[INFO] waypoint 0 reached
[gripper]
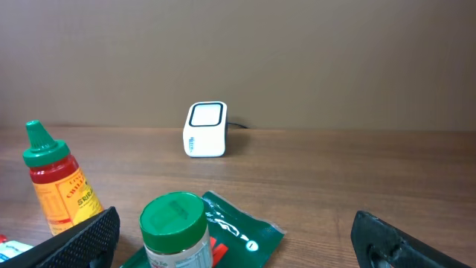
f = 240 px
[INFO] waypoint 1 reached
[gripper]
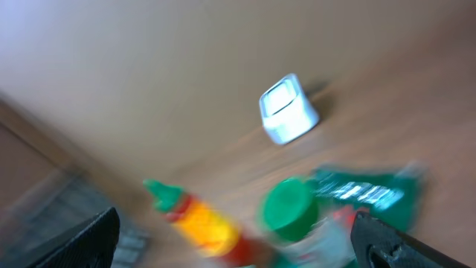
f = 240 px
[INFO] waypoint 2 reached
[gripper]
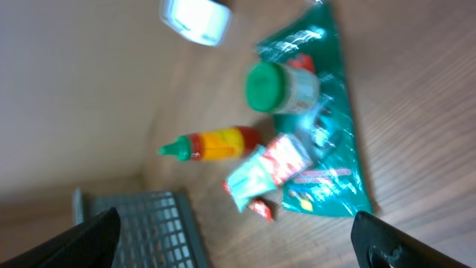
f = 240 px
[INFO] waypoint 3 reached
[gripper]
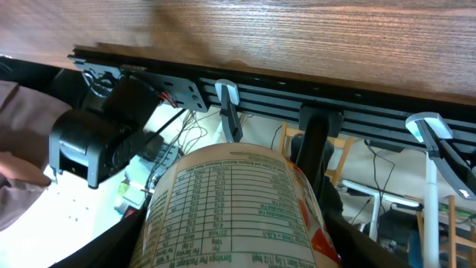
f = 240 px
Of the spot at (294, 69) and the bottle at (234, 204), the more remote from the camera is the spot at (294, 69).
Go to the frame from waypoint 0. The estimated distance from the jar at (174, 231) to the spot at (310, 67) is 46.9 centimeters.
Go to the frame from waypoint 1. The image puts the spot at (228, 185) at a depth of 57.9 centimeters.
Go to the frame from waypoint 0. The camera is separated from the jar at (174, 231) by 21.9 centimeters.
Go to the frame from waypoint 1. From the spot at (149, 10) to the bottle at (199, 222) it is 51.4 centimeters.
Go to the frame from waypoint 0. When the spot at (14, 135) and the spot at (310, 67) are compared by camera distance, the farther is the spot at (14, 135).
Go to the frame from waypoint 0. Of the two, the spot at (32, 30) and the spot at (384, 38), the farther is the spot at (32, 30).
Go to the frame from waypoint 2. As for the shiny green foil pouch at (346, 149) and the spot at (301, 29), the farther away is the spot at (301, 29).
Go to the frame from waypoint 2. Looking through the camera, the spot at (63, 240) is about 6.7 centimeters away.
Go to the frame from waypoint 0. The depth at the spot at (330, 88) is 56.4 centimeters.
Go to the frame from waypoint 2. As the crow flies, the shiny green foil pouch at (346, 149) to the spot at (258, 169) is 15.8 centimeters.
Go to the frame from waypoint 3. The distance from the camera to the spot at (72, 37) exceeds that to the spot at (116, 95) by 5.5 centimeters.
